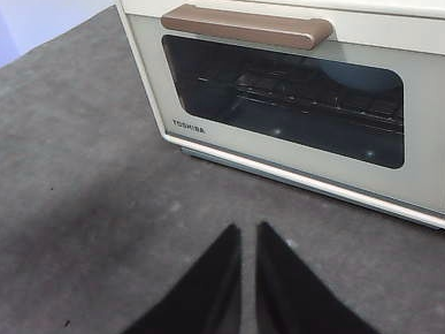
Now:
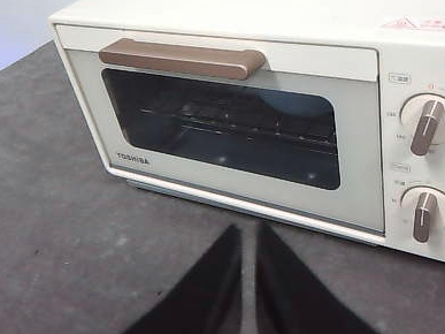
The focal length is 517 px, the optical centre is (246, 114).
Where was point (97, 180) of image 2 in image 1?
[152, 146]
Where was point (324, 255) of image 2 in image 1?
[381, 235]
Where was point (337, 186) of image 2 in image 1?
[400, 164]
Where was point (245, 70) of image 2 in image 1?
[311, 40]
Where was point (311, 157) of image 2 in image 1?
[369, 134]
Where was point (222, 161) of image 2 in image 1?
[278, 134]
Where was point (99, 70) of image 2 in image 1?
[159, 36]
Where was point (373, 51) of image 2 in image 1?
out of view
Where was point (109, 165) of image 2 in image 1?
[165, 132]
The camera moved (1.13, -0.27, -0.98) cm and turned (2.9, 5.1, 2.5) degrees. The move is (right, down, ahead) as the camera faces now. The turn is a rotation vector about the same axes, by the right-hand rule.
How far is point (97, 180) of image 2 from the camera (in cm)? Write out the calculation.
Match in image 1: (152, 146)
Lens distortion: small
Corrected for the turn = (152, 146) rotated by (-2.9, -5.1, -2.5) degrees = (105, 179)
Parallax in x = 105 - 97 = 8 px, too small to triangulate
Estimated depth: about 58.4 cm
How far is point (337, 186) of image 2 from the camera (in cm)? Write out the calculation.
Match in image 1: (400, 164)
Lens distortion: small
Corrected for the turn = (400, 164) rotated by (-2.9, -5.1, -2.5) degrees = (354, 183)
Parallax in x = 354 - 337 = 17 px
Pixels from centre = 354 - 246 = 108 px
Depth = (focal length * move right - pixels from centre * move ahead) / parallax = (517 * 1.13 - 108 * (-0.98)) / 17 = (584.21 - (-105.84)) / 17 = 690.05 / 17 = 40.6 cm
